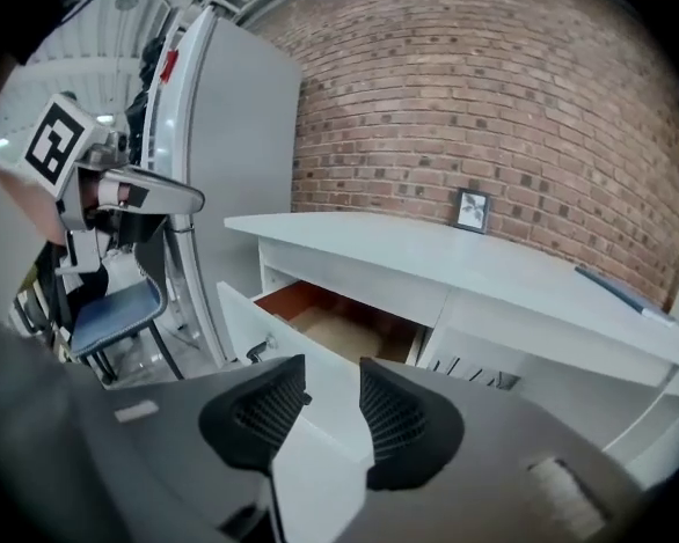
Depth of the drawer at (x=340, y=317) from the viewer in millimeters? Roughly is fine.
422
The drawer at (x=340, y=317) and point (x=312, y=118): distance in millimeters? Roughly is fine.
918
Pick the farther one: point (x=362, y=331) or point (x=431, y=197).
point (x=431, y=197)
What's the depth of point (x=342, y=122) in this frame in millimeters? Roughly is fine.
638
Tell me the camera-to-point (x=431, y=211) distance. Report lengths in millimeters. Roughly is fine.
593
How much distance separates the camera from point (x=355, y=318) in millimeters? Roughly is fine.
420
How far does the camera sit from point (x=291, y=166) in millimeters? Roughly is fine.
759
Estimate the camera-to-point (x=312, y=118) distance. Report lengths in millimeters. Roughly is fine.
694
